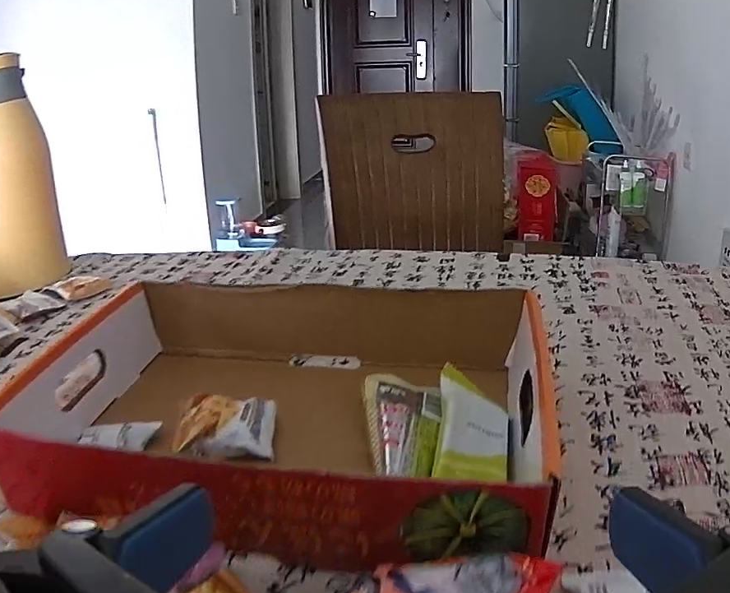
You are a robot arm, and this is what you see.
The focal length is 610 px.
The image puts the point at <354, 432> at a depth of 41.2 centimeters.
The point at <164, 310> lies at a distance from the point at <7, 567> of about 46.1 centimeters.
The estimated depth of the point at <531, 4> from the camera is 276.1 centimeters.
